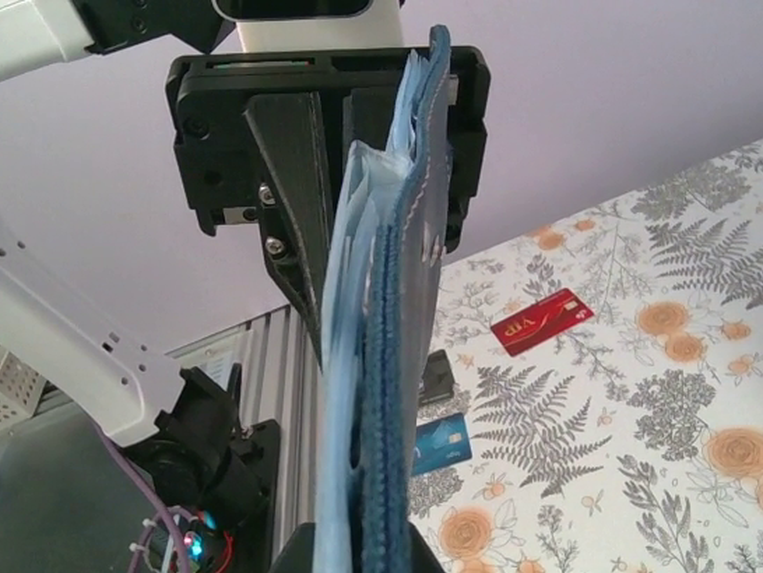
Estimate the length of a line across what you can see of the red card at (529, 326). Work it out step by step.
Physical span ≈ 8.3 cm
Opposite edges: (501, 341), (580, 302)
Span in pixels = sqrt((580 - 501)^2 + (341 - 302)^2) = 88 px
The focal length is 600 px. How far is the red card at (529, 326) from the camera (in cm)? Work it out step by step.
Distance = focal length * physical span / span in pixels = 600 * 8.3 / 88 = 56.6 cm
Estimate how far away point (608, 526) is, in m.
0.404
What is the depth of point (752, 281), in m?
0.497
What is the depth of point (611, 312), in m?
0.542
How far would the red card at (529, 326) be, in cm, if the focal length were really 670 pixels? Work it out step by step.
Distance = focal length * physical span / span in pixels = 670 * 8.3 / 88 = 63.2 cm
